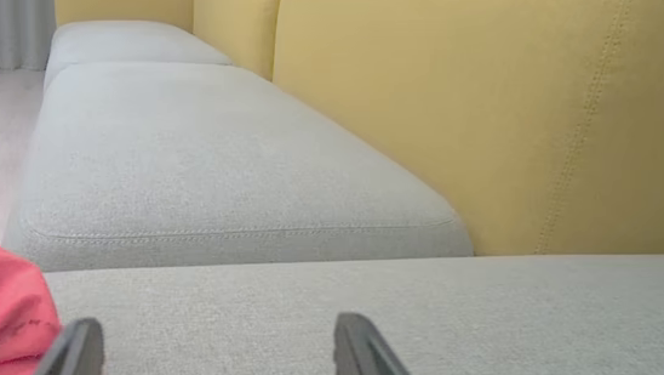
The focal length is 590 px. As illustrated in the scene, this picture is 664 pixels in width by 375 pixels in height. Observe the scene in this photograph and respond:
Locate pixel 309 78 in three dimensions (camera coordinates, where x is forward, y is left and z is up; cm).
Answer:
(142.2, 5.6, 24.5)

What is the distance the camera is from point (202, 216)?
64.5cm

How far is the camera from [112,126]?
0.879 m

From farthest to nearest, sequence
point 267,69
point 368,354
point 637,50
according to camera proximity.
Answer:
point 267,69 → point 637,50 → point 368,354

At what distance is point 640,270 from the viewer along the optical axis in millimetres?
570

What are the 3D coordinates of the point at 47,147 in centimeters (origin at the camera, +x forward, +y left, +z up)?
(82.1, 41.0, 6.3)

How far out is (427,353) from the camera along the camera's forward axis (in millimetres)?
368

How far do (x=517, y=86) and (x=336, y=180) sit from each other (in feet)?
0.772

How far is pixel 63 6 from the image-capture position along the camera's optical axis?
267.6 cm

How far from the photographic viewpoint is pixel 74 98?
3.558ft

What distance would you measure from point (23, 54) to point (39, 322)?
3.655 m

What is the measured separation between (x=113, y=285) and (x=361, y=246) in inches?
13.33

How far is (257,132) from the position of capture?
0.893 metres

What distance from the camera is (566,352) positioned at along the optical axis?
1.285 feet

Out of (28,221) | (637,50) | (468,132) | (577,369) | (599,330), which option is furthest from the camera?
(468,132)

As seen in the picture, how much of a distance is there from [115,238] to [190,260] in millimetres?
83

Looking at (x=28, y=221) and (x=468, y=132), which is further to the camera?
(x=468, y=132)

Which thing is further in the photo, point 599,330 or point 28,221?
point 28,221

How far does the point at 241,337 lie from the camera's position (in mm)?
358

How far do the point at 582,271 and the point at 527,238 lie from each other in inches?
8.51

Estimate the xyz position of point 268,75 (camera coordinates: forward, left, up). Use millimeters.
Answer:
(1749, 185, 313)
